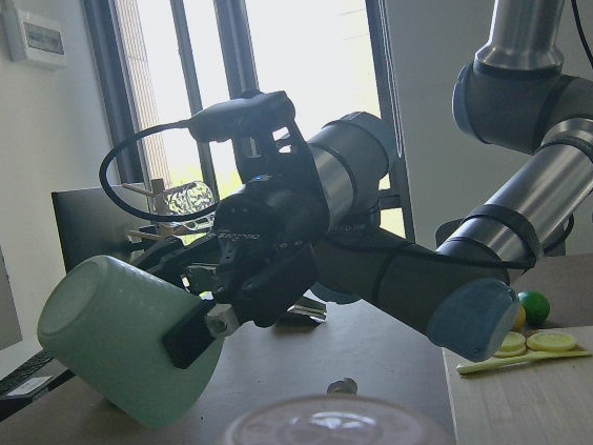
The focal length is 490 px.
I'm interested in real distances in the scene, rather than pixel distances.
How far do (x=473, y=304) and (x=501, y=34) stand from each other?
341 millimetres

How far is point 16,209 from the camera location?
2.443 m

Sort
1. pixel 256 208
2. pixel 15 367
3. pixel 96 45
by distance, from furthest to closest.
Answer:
pixel 96 45, pixel 15 367, pixel 256 208

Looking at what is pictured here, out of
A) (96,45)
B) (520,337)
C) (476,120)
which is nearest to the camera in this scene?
(476,120)

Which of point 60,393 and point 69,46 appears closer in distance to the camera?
point 60,393

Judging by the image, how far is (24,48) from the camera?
2577 mm

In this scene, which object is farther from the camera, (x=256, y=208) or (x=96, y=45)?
(x=96, y=45)

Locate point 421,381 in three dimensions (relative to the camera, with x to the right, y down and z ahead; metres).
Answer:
(0.171, 0.218, 0.667)

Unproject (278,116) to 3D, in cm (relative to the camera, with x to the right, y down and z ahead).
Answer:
(-1.5, -8.4, 39.0)

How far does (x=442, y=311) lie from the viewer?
0.410m

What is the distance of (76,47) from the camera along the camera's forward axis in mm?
3109

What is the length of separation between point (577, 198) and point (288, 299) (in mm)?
327

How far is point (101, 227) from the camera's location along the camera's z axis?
1.108 m

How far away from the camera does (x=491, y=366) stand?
64.0 cm

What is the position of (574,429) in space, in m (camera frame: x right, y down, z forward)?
(0.279, 0.208, 0.485)

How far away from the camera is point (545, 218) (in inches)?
18.15

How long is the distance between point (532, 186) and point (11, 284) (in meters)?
2.479

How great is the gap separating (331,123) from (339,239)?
0.111m

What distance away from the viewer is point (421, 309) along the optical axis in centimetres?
42.0

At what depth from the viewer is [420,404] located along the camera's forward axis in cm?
60.3

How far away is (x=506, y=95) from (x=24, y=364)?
1322 millimetres

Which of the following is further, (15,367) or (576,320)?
(15,367)

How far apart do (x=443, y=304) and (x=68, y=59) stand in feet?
10.518
